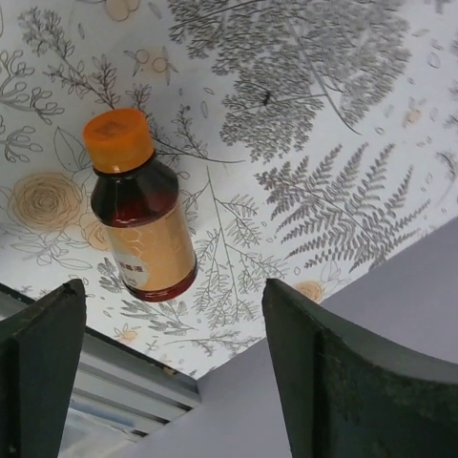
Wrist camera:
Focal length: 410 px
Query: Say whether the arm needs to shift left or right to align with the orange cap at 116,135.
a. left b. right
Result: a. left
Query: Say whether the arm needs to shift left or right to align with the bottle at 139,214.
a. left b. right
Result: a. left
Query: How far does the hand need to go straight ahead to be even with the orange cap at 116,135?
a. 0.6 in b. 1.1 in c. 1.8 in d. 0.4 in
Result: c. 1.8 in
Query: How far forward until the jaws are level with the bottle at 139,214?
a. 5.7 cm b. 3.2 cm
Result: b. 3.2 cm
